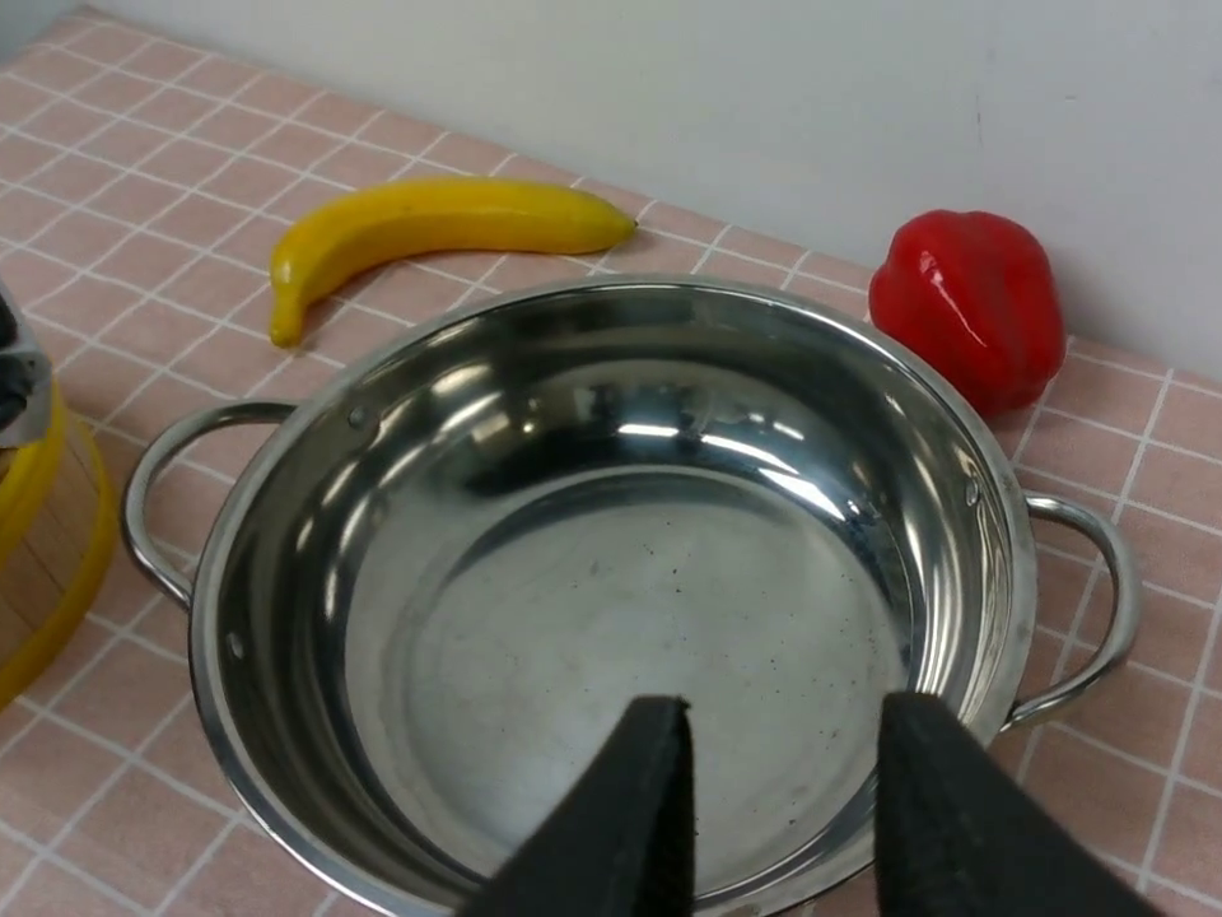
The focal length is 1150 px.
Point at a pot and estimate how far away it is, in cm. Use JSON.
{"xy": [288, 549], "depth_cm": 41.8}
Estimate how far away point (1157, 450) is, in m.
0.523
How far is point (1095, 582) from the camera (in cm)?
47.3
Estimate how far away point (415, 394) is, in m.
0.469
